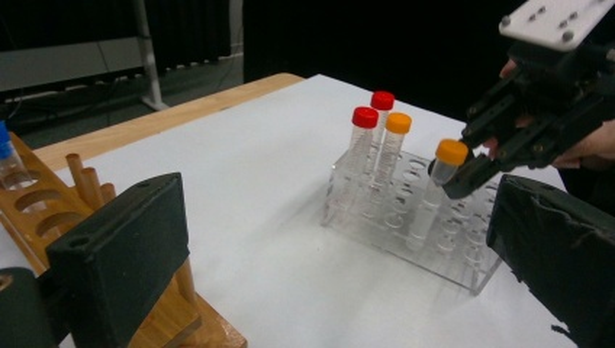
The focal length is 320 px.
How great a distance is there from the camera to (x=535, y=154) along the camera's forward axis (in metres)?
0.22

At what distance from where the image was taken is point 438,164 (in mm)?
241

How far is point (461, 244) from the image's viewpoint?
26.0 cm

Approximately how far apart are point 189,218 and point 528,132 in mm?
303

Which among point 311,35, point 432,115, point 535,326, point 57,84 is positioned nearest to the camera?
point 535,326

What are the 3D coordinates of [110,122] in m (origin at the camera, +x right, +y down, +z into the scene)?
(-1.030, -0.272, 1.640)

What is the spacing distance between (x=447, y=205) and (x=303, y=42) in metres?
1.35

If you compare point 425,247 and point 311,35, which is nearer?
point 425,247

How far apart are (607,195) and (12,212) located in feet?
1.45

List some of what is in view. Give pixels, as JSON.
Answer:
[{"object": "clear rack", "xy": [406, 232]}]

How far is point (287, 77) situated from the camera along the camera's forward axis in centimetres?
72.9

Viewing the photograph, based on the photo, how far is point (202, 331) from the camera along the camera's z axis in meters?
0.21

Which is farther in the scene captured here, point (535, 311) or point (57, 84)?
point (57, 84)

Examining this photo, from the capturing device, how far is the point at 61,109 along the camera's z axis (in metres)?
1.70

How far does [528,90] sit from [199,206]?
1.029ft

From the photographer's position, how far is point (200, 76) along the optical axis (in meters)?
2.33

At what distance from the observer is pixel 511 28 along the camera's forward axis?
0.22 meters

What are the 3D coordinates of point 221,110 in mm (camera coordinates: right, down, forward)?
(-152, -112, 556)
